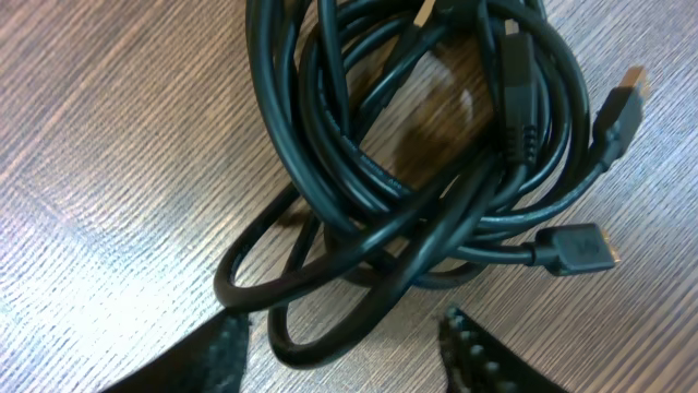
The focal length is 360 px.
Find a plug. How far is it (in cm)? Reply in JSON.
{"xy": [573, 250], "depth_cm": 9.9}
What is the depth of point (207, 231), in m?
0.133
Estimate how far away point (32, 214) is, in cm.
12.6
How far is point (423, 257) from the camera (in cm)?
8.1
